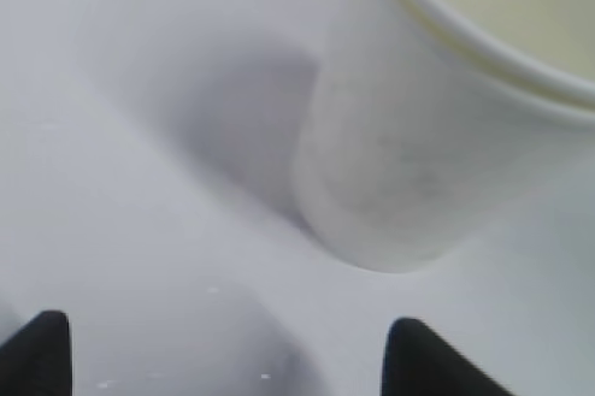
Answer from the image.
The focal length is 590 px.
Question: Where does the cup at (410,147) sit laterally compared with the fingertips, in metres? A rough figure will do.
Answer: 0.04 right

